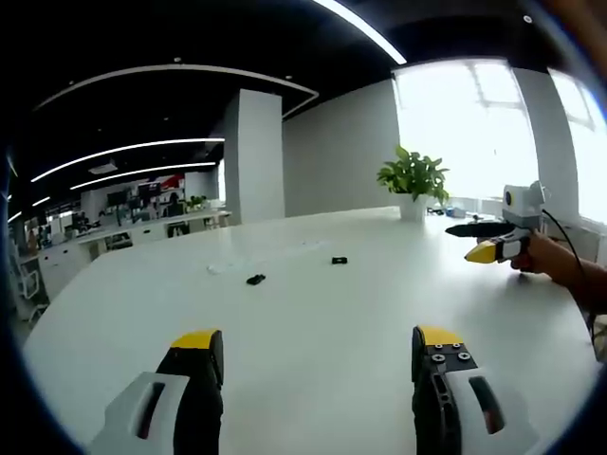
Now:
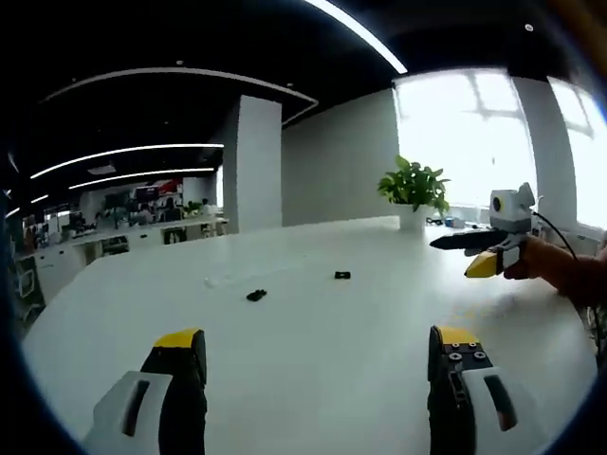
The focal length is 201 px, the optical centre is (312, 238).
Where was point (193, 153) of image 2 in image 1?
[194, 148]
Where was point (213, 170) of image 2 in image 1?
[215, 164]
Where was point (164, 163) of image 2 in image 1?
[165, 159]
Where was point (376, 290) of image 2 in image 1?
[372, 275]
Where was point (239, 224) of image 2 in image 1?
[242, 216]
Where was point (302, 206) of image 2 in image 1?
[303, 197]
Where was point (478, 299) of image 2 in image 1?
[475, 284]
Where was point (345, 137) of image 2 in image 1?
[346, 129]
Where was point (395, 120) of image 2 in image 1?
[396, 112]
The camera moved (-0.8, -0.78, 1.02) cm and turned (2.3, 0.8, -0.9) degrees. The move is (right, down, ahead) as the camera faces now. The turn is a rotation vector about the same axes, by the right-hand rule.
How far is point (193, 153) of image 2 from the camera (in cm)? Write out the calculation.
Same point in image 1: (194, 148)
Lens distortion: too large to triangulate
Depth ≈ 442.2 cm
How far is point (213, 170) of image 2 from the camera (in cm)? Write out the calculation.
Same point in image 1: (215, 164)
Lens distortion: too large to triangulate
Depth ≈ 514.8 cm
